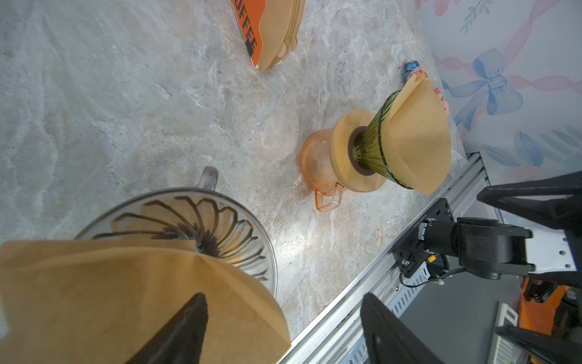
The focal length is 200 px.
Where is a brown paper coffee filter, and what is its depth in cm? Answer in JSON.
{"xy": [415, 132], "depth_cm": 22.7}
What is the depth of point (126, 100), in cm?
24.7
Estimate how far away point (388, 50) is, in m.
0.438
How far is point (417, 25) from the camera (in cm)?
48.3
